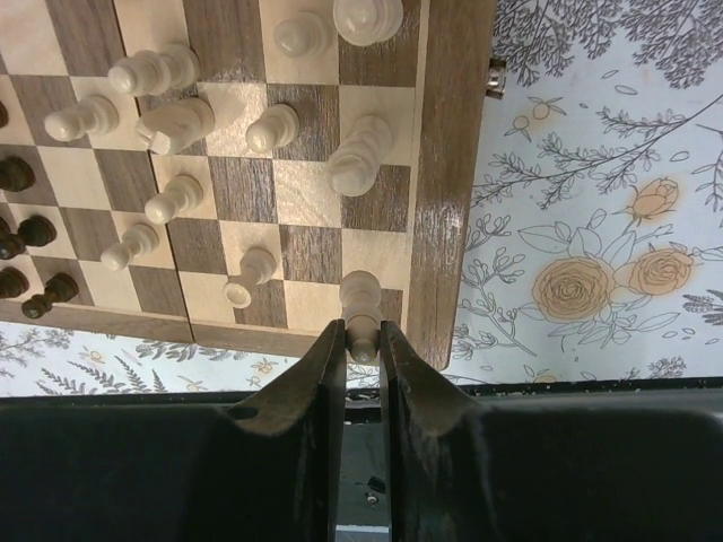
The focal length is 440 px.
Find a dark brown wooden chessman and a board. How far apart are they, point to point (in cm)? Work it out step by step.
Dark brown wooden chessman: pixel (14, 282), depth ≈ 24.6 cm
Board: pixel (400, 232), depth ≈ 20.0 cm
Gap across the image ≈ 21.5 cm
Depth gap = 24.6 − 20.0 = 4.6 cm
Straight-line distance = √(gap across the image² + depth gap²) = √(21.5² + 4.6²) = 22.0 cm
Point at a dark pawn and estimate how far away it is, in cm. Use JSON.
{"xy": [61, 288], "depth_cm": 24.0}
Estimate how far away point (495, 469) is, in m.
0.031
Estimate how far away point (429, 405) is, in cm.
7.8
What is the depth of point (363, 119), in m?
0.176
